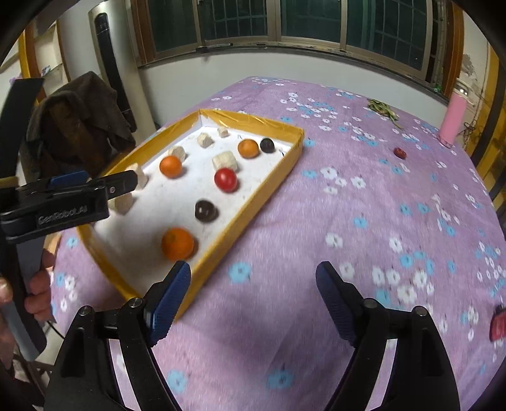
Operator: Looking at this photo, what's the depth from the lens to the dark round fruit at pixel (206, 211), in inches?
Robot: 8.3 inches.
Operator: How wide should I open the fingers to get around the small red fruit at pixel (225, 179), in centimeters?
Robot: 2.8 centimeters.
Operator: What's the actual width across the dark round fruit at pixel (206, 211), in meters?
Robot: 0.025 meters.
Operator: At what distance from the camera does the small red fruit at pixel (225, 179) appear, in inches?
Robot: 9.2 inches.
